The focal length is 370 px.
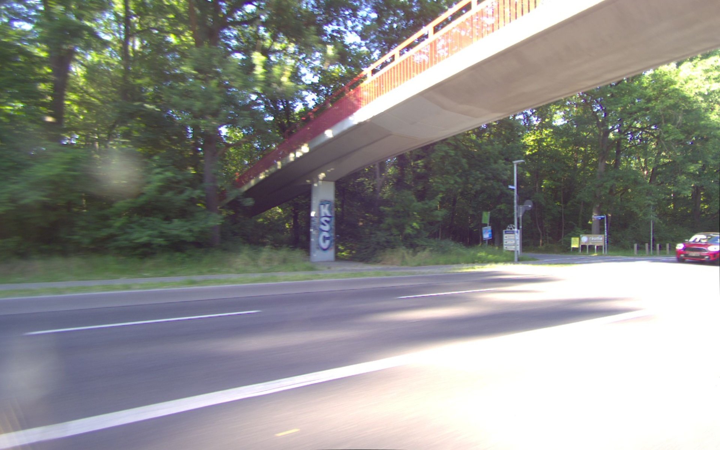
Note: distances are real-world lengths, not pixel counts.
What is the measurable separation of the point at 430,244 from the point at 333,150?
26.6ft

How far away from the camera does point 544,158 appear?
33.1 m

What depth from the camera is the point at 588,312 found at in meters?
6.65

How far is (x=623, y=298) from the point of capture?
320 inches

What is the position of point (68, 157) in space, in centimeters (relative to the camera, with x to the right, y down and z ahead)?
(-950, -218, 1189)

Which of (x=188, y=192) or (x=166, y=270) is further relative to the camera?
(x=188, y=192)

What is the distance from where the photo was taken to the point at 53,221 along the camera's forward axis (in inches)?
556

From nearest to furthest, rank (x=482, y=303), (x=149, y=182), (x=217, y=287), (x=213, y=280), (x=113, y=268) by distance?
(x=482, y=303)
(x=217, y=287)
(x=213, y=280)
(x=113, y=268)
(x=149, y=182)

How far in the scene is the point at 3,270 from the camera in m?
11.0

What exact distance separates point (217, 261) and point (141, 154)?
5361 mm

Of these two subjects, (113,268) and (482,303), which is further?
(113,268)

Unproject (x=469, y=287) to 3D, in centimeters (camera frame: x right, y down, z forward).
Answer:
(262, 142, 907)

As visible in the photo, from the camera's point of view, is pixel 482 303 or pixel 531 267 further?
pixel 531 267

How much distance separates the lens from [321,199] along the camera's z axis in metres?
19.3

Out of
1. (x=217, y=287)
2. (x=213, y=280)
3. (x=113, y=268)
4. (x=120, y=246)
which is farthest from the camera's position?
(x=120, y=246)

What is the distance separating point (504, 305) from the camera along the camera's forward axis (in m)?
7.09

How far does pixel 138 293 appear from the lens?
24.3 ft

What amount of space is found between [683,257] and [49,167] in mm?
28622

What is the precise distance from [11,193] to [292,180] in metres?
12.2

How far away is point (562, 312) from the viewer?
265 inches

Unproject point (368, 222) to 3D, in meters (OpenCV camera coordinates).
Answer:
(0.33, -0.29, 20.19)

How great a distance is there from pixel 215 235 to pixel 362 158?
24.3 ft

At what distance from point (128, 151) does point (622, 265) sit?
20.5m
